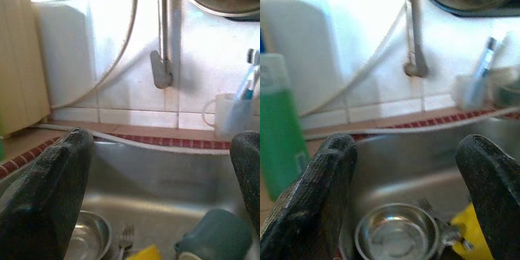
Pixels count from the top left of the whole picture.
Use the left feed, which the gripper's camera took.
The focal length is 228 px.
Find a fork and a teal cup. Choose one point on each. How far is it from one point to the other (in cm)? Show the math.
Fork: pixel (125, 237), depth ≈ 40.4 cm
Teal cup: pixel (215, 243), depth ≈ 30.9 cm
Gap across the image ≈ 13.6 cm
Depth gap = 40.4 - 30.9 = 9.5 cm
Distance = √(gap across the image² + depth gap²) = √(13.6² + 9.5²) = 16.6 cm
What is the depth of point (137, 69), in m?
0.484
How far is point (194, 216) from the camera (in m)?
0.431
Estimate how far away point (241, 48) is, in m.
0.421
